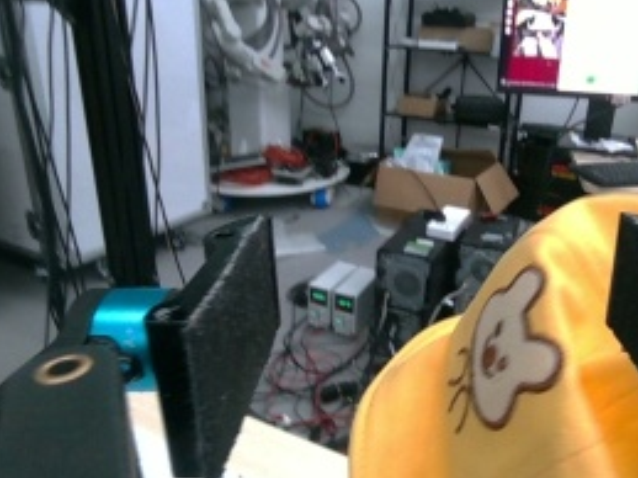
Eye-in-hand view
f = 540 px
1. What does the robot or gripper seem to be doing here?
The gripper seems to be picking up or handling a yellow fabric item.
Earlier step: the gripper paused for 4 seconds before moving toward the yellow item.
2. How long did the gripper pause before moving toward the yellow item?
4 seconds
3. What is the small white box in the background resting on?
The small white box is resting on top of a black box-shaped device on the floor.
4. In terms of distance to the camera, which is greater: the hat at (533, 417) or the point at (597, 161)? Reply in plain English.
Of the hat at (533, 417) and the point at (597, 161), the more distant from the viewpoint is the point at (597, 161).
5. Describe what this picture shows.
A black gripper is close to a yellow fabric item with an animal face on it, in a cluttered lab with cables, electronic boxes, an open cardboard box, shelves and a monitor.
